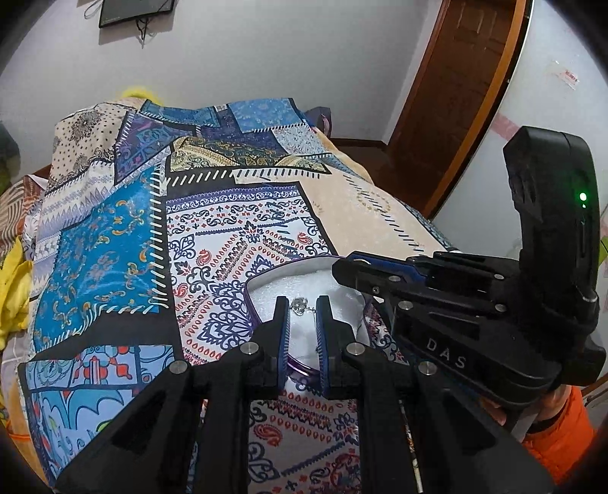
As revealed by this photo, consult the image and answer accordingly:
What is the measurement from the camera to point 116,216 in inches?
7.67

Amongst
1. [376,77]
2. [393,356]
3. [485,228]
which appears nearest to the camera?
[393,356]

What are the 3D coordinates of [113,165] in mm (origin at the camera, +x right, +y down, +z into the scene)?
(-355, -149, 308)

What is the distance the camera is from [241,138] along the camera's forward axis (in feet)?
1.844

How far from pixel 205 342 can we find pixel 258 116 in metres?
0.657

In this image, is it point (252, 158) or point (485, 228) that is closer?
point (252, 158)

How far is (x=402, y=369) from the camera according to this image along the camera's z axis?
0.223 feet

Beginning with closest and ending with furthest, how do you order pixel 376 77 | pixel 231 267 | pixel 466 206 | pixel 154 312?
pixel 154 312
pixel 231 267
pixel 466 206
pixel 376 77

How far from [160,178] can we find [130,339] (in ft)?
0.629

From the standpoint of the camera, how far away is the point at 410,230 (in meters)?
0.297

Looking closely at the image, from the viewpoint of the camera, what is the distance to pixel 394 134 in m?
1.909

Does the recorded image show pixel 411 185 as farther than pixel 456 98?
Yes

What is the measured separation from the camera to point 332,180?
1.135 ft

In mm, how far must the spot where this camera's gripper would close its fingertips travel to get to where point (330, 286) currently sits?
60

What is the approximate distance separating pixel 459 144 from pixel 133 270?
1.869m

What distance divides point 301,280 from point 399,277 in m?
0.085

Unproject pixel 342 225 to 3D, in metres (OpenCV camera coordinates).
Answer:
(0.046, -0.023, 0.278)

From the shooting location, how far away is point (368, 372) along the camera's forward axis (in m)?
0.066

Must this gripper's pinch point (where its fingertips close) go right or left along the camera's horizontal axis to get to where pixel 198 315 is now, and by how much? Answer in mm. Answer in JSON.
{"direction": "left", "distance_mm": 83}

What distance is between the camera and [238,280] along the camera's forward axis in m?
0.208

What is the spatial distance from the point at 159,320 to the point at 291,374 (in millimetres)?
105

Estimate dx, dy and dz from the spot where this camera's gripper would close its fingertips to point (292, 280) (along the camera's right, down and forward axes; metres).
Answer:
(-0.009, -0.006, 0.054)

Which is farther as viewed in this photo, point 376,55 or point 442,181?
point 376,55

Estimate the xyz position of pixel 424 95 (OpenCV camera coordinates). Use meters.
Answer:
(1.004, -1.245, 1.469)

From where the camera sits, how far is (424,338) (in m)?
0.078

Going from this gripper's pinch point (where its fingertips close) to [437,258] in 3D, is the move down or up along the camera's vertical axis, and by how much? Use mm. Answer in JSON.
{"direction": "up", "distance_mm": 25}

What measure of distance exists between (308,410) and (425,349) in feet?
0.331
